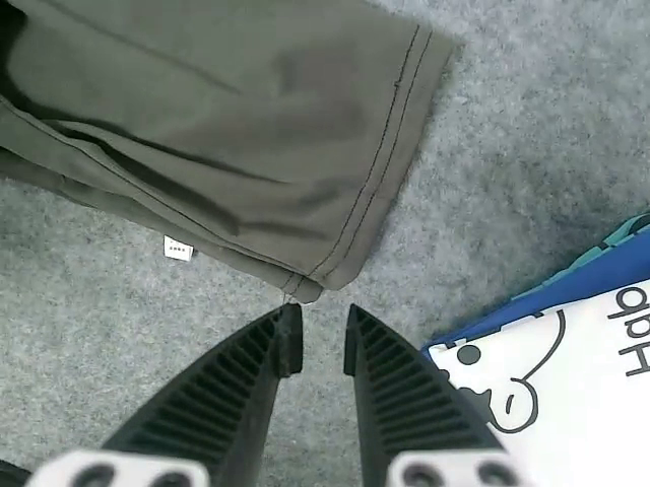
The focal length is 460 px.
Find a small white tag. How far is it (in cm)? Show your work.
Location: (178, 249)
Edge pixels: (164, 245), (191, 256)
Size in pixels = sqrt((191 - 164)^2 + (256 - 245)^2) = 29 px
Real size: about 1.6 cm
Distance from the camera = focal length * real size / size in pixels = 460 * 1.6 / 29 = 25.4 cm
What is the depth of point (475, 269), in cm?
26.5
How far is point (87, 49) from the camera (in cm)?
22.7
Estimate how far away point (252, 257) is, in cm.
25.4
